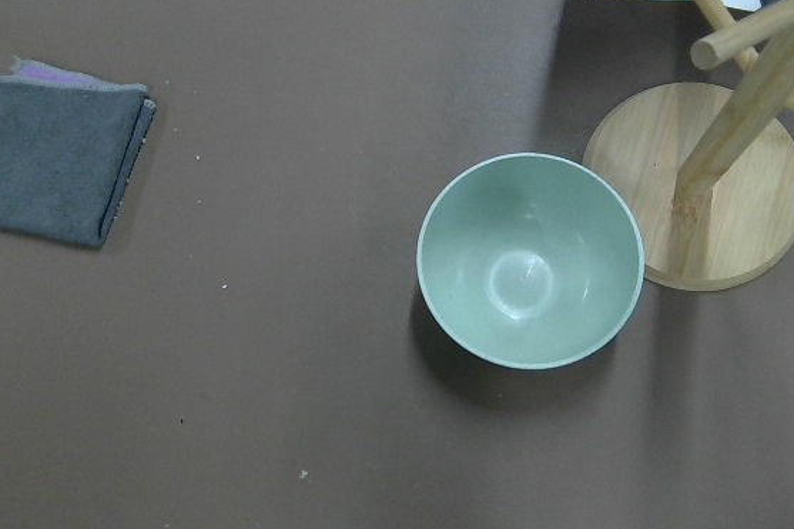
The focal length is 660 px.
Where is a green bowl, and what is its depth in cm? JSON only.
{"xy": [532, 251], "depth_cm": 44.2}
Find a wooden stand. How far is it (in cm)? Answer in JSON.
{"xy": [706, 168], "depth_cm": 40.6}
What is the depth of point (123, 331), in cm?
45.4
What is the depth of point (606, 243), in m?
0.41
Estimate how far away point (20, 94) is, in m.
0.50
